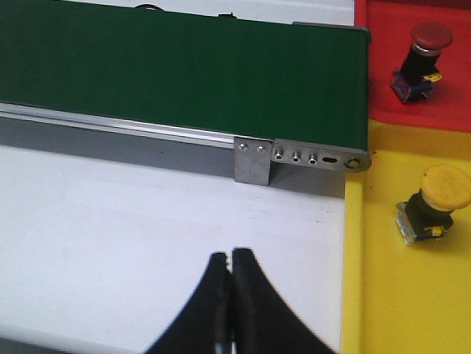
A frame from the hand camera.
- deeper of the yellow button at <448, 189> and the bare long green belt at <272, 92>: The bare long green belt
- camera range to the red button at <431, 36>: 16 inches
